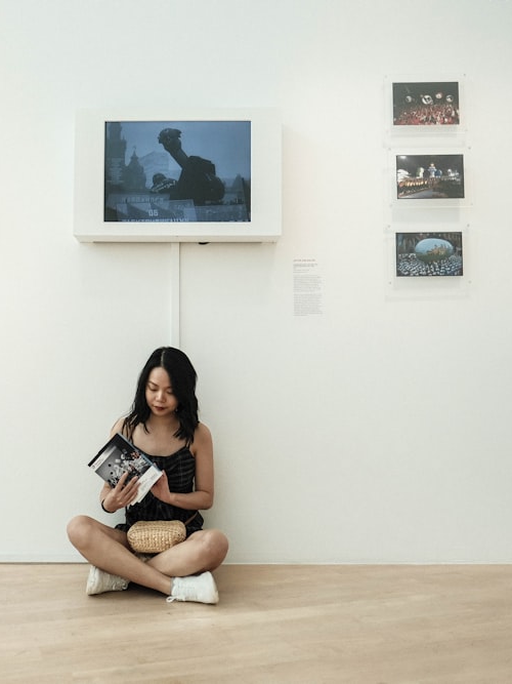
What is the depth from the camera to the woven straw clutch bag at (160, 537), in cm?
245.3
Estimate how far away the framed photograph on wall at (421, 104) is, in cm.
285.5
